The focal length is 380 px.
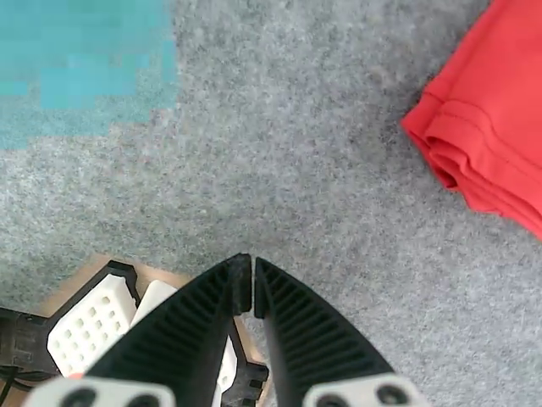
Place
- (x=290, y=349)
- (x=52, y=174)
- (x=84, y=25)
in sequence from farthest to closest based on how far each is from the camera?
(x=52, y=174) → (x=84, y=25) → (x=290, y=349)

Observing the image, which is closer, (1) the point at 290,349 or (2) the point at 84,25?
(1) the point at 290,349

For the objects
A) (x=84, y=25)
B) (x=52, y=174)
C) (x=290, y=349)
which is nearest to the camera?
(x=290, y=349)

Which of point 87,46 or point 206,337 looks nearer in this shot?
point 206,337

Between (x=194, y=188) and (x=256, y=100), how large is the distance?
57 mm

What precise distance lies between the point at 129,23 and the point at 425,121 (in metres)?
0.143

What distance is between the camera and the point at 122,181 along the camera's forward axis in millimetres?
203

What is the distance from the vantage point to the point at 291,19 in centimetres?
17.7

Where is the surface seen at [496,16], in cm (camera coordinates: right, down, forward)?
(9.2, -7.9, 16.2)

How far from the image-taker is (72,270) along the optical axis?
22.1cm

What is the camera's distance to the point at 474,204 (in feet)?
0.637

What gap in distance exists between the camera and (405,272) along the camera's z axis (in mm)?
230

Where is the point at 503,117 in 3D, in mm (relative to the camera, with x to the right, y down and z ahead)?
(97, -37, 165)

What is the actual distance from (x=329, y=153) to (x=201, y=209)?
0.076 metres

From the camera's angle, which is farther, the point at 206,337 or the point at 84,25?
the point at 84,25

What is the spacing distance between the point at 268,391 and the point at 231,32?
0.225m

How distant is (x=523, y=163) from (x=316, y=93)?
0.103 m

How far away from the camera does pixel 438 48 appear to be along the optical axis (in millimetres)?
184

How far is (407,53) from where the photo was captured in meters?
0.184

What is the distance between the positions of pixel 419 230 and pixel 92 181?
7.17 inches

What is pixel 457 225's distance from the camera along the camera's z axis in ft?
0.722

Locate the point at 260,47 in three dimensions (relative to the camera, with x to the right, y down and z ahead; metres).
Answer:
(-0.009, -0.074, 0.181)

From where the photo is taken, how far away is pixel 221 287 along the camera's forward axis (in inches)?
4.51
